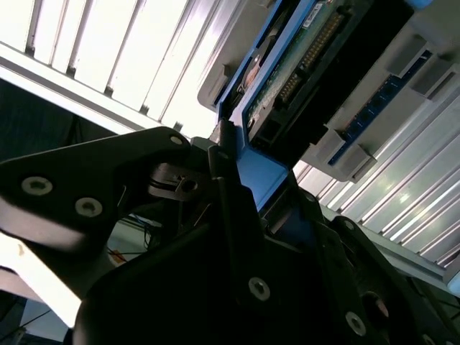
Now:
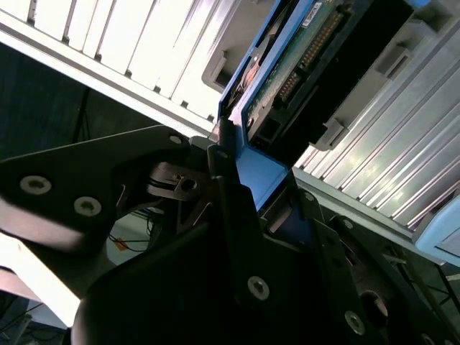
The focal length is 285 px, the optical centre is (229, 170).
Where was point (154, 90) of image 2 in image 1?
[141, 111]
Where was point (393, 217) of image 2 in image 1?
[420, 253]
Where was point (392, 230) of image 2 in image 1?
[420, 267]
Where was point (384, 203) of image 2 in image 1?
[411, 237]
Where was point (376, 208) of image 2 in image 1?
[401, 243]
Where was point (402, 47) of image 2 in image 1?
[445, 61]
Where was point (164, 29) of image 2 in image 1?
[151, 38]
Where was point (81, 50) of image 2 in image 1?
[51, 64]
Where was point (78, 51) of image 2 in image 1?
[47, 65]
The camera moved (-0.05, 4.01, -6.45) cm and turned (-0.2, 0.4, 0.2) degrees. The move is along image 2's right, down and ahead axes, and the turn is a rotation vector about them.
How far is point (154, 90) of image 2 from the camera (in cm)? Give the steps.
Same point in image 1: (141, 111)
Lens distortion: small
Corrected for the turn = (141, 111) rotated by (0.2, -0.4, -0.2) degrees = (139, 110)
Parallax in y = 110 - 90 = 20 px
Pixels from centre = 110 - 170 = -60 px
Depth = (focal length × move down - pixels from centre × move ahead) / parallax = (285 × 4.01 - (-60) × (-6.45)) / 20 = (1142.85 - 387) / 20 = 755.85 / 20 = 37.8 cm
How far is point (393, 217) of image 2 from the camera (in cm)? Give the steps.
Same point in image 1: (420, 253)
Lens distortion: small
Corrected for the turn = (420, 253) rotated by (0.2, -0.4, -0.2) degrees = (417, 251)
Parallax in y = 251 - 217 = 34 px
Pixels from centre = 251 - 170 = 81 px
Depth = (focal length × move down - pixels from centre × move ahead) / parallax = (285 × 4.01 - 81 × (-6.45)) / 34 = (1142.85 - (-522.45)) / 34 = 1665.3 / 34 = 49.0 cm
